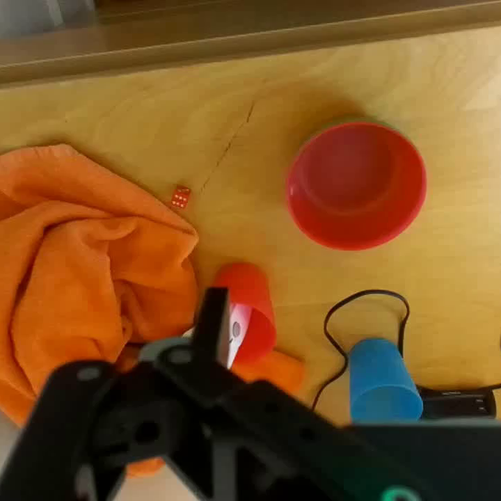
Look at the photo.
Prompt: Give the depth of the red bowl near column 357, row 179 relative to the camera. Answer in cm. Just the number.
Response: 47.6

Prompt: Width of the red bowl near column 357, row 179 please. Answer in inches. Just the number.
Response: 4.7

